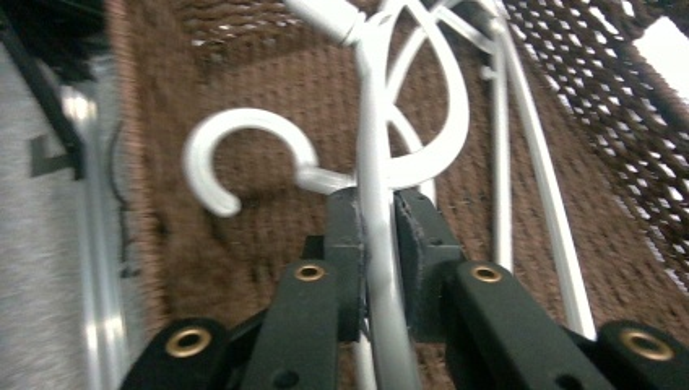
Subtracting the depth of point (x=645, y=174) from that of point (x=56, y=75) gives 0.797 metres.
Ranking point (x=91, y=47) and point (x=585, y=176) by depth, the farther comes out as point (x=91, y=47).
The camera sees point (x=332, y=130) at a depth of 0.254 metres.
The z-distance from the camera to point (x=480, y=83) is 0.267 metres.
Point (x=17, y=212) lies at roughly 0.925 metres from the camera.
